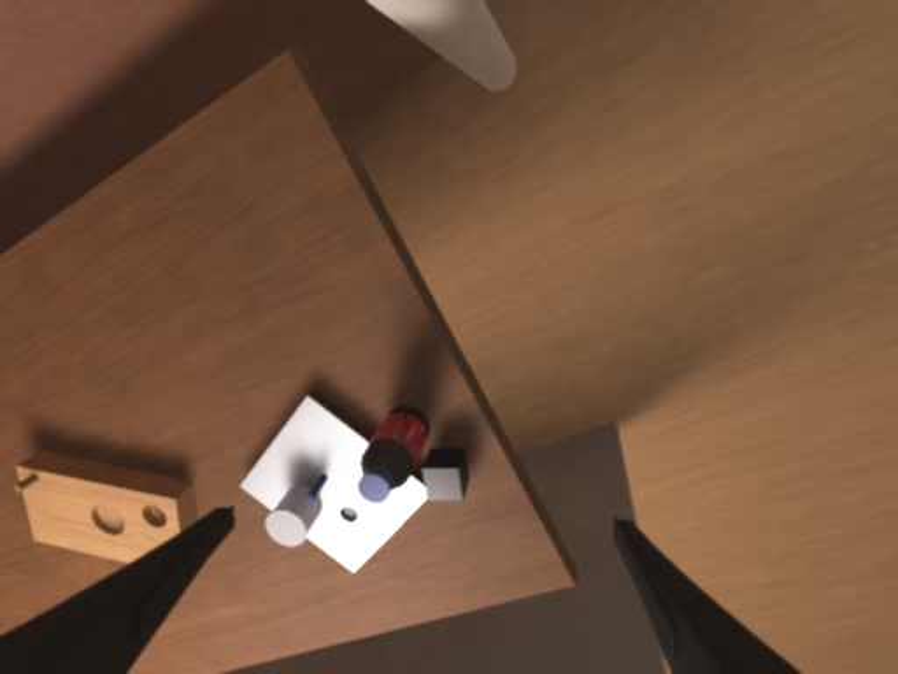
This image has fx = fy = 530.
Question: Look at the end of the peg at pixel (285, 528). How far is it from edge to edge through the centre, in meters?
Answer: 0.046

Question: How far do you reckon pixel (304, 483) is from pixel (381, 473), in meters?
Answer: 0.174

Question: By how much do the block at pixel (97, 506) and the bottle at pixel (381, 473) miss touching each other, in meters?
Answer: 0.267

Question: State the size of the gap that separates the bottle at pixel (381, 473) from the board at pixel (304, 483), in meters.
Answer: 0.009

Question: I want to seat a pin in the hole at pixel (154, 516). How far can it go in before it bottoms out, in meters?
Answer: 0.012

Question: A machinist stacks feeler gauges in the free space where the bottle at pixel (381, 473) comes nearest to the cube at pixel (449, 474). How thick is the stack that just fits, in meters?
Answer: 0.009

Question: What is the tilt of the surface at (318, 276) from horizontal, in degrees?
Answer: 0

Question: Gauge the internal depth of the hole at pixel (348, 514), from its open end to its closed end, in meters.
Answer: 0.011

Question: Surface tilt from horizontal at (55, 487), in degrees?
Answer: 0

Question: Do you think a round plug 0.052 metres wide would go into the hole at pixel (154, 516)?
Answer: No.

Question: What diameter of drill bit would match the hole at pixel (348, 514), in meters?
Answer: 0.023

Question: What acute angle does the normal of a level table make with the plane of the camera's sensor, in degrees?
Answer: 67

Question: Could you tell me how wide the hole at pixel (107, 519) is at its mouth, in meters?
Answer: 0.047

